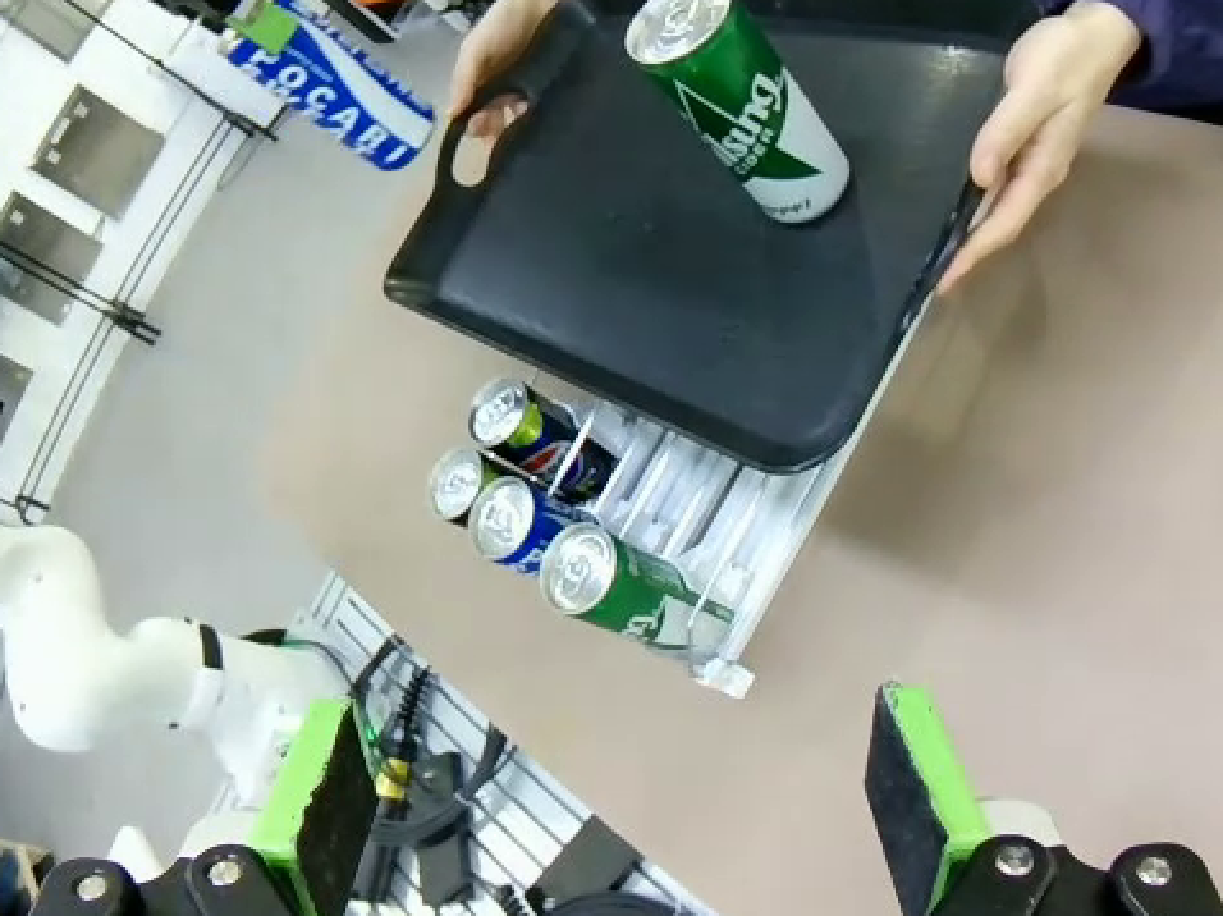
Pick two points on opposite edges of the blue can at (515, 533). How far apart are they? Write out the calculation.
Physical size ~ 5.0 cm
Opposite edges: (499, 562), (542, 489)
Apparent size = sqrt((542 - 499)**2 + (562 - 489)**2) = 85 px
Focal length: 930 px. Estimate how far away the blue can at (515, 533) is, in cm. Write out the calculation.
Distance from the camera = focal length * physical size / apparent size = 930 * 5.0 / 85 = 54.7 cm
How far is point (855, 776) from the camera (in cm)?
50.6
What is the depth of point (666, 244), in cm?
54.7
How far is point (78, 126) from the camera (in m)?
3.56
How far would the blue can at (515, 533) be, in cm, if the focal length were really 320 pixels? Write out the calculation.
Distance from the camera = focal length * physical size / apparent size = 320 * 5.0 / 85 = 18.8 cm
